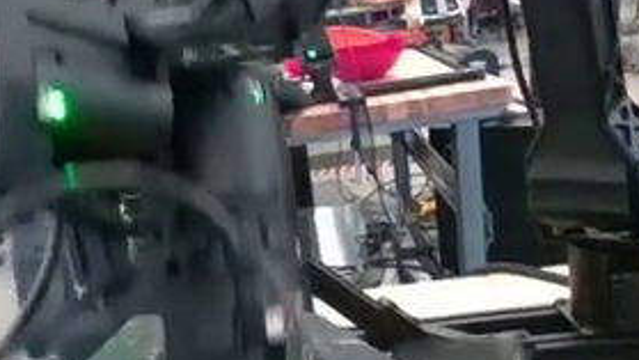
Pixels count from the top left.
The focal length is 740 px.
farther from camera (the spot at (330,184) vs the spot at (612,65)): The spot at (330,184).
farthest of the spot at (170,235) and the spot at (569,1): The spot at (569,1).
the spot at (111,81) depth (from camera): 8.8 in.
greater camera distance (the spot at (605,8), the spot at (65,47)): The spot at (605,8).
